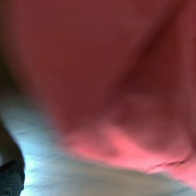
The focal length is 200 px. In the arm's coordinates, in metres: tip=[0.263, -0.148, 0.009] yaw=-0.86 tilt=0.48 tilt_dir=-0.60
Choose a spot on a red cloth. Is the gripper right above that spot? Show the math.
Red cloth: pixel (134, 81)
Going straight down, the gripper lands at: (100, 148)
Gap right in the image ≈ 0.021 m
Gap up in the image ≈ 0.036 m
Image right, in the arm's axes = (cos(yaw), sin(yaw)) = (cos(-0.86), sin(-0.86)) = (0.652, -0.758)
Image up, in the arm's axes = (-sin(yaw), cos(yaw)) = (0.758, 0.652)
Move = gap right * image right + gap up * image up = 0.021 * (0.652, -0.758) + 0.036 * (0.758, 0.652) = (0.041, 0.008) m
New position = tip + move = (0.263, -0.148) + (0.041, 0.008) = (0.304, -0.140) m
Length of the move = sqrt(0.041^2 + 0.008^2) = 0.042 m
Lined up (within 0.02 m)? 0.042 >= 0.02, so no
